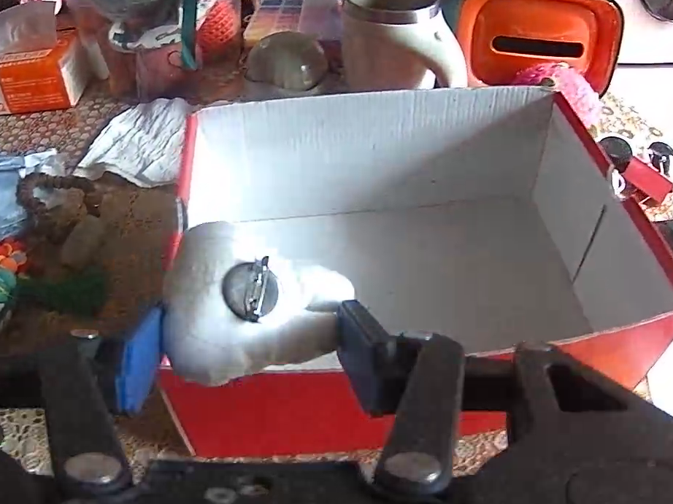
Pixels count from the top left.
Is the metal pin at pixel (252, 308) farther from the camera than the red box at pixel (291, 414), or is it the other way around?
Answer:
The red box
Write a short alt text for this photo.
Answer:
A gripper holds a pale, lumpy object with a metal pin on it in front of an open red box with a white inside.
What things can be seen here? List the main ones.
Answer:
In view are a black and blue gripper, a pale object with a round metal pin, an open box, a mug, an orange container, an orange and white pack, a crumpled white tissue or cloth, and various small craft-like items.
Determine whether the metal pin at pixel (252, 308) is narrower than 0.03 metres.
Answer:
Yes
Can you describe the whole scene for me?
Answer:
A gripper with dark arms is holding a pale, soft-looking object with a metal pin on it, at the near edge of an open, empty red box with a white interior. The box sits on a patterned surface cluttered with small items. Behind it are a light-coloured mug, a rounded greyish object and an orange container with a dark slot.
